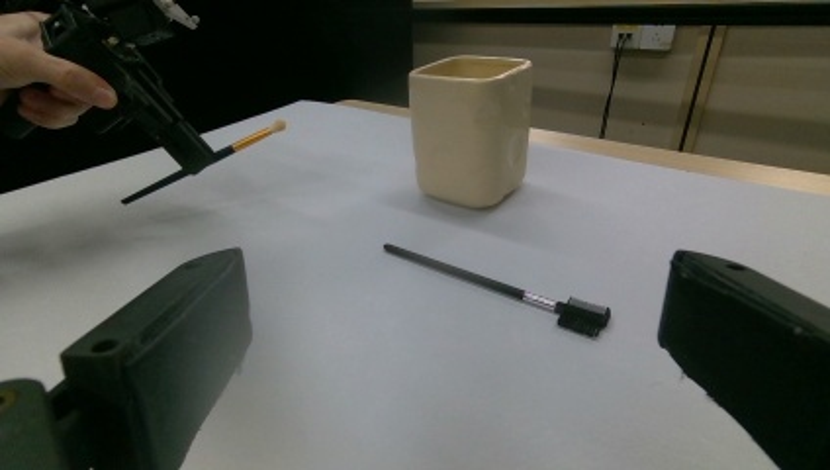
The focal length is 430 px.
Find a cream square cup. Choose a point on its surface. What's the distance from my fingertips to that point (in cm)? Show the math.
Where the fingertips would meet: at (447, 258), depth ≈ 11.2 cm
Cream square cup: at (470, 91), depth ≈ 30.6 cm
Ahead = object depth − fingertip depth = 30.6 − 11.2 = 19.4 cm
Right of the fingertips ≈ 3.2 cm
Down from the fingertips ≈ -10.9 cm
Total distance = √(ahead² + right² + down²) = √(19.4² + 3.2² + (-10.9)²) = 22.5 cm
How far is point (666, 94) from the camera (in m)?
1.317
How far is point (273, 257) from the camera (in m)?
0.330
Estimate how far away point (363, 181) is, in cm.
43.6
